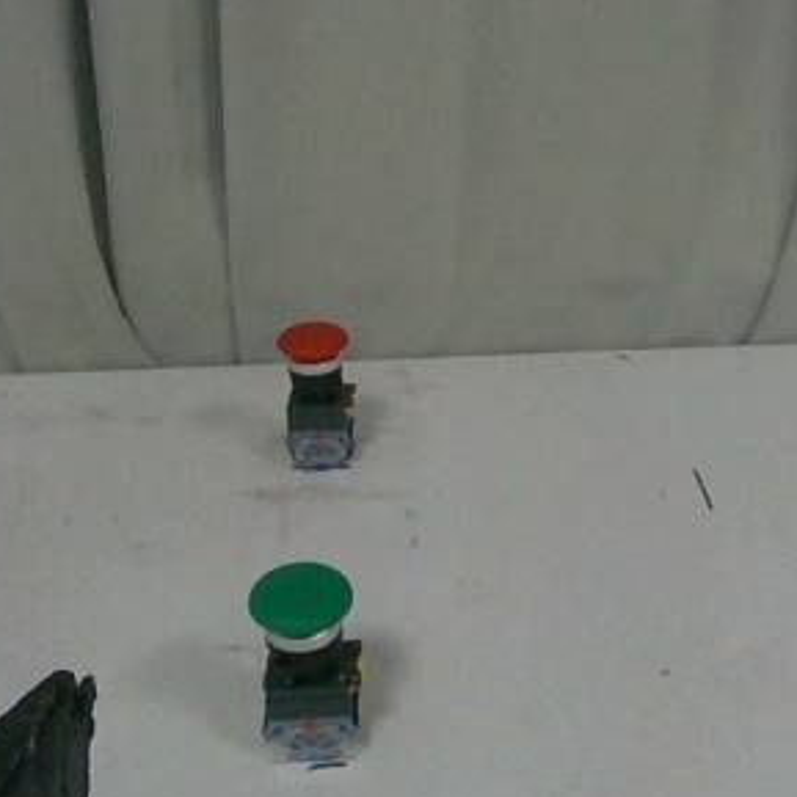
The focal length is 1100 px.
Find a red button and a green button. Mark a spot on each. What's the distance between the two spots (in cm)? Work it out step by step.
Red button: pixel (315, 340), depth ≈ 58.8 cm
Green button: pixel (299, 602), depth ≈ 40.0 cm
Offset in the image plane ≈ 11.1 cm
Depth offset = 58.8 - 40.0 = 18.8 cm
Straight-line distance = √(offset in the image plane² + depth offset²) = √(11.1² + 18.8²) = 21.8 cm
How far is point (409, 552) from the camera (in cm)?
54.7
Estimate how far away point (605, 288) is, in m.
0.692
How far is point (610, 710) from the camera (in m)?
0.450
